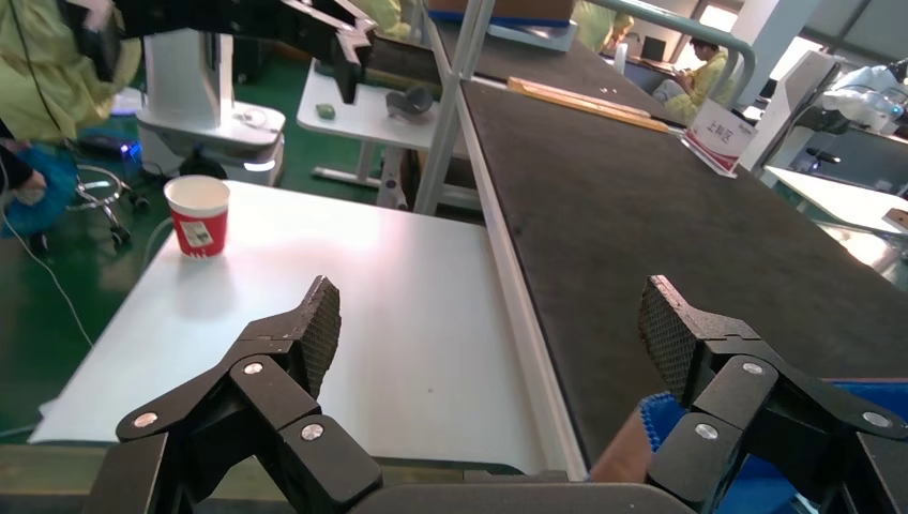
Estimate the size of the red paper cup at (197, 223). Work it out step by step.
Physical size ≈ 11.6 cm
Edge pixels: (197, 176), (197, 256)
Apparent size = 256 − 176 = 80 px
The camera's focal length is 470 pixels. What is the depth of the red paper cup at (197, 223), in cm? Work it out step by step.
Distance = focal length × physical size ÷ apparent size = 470 × 11.6 ÷ 80 = 68.2 cm
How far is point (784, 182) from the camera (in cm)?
253.4
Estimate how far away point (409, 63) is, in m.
1.472
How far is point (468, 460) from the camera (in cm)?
52.6
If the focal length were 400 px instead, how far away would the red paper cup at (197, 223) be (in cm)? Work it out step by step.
Distance = focal length × physical size ÷ apparent size = 400 × 11.6 ÷ 80 = 58.0 cm
